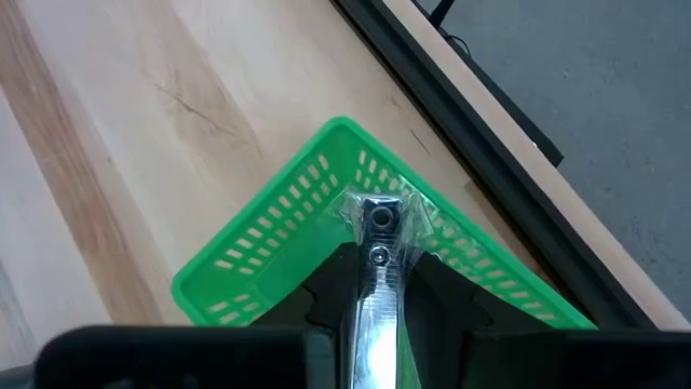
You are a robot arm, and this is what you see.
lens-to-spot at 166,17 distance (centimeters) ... 25.4
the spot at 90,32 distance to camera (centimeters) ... 25.6
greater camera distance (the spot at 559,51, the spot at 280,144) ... spot at 559,51
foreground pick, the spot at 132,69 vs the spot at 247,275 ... spot at 247,275
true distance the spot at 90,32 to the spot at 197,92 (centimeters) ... 10.1
